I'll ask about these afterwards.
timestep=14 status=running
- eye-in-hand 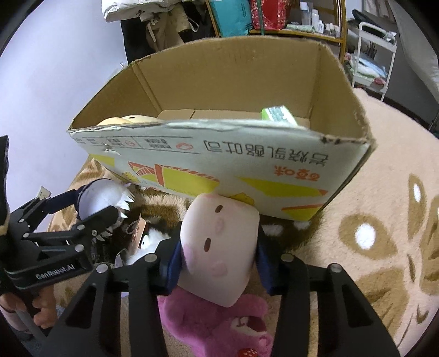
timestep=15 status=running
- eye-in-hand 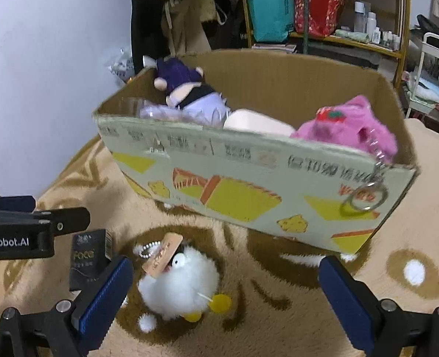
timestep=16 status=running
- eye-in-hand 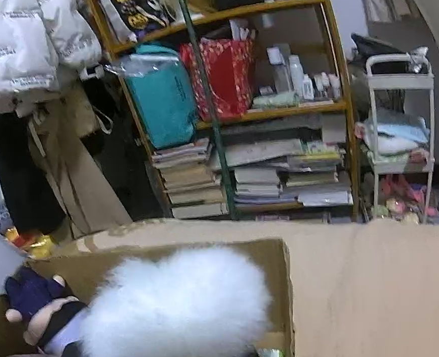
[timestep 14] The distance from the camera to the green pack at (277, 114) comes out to 12.9 cm.
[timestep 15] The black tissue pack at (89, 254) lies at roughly 18.7 cm from the camera.
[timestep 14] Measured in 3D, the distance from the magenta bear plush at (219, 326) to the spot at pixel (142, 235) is 10.0 cm.
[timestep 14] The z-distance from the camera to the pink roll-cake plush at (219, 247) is 9.4 cm.
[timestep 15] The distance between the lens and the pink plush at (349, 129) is 10.8 cm.
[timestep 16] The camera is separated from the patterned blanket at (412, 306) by 25.1 cm.
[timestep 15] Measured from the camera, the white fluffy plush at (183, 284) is 14.5 cm away.
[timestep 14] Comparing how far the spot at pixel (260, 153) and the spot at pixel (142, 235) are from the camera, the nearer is the spot at pixel (260, 153).
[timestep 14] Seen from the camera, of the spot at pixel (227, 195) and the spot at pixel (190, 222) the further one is the spot at pixel (227, 195).
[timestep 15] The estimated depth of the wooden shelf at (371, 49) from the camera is 65.4 cm.
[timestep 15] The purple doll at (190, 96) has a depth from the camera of 22.0 cm.
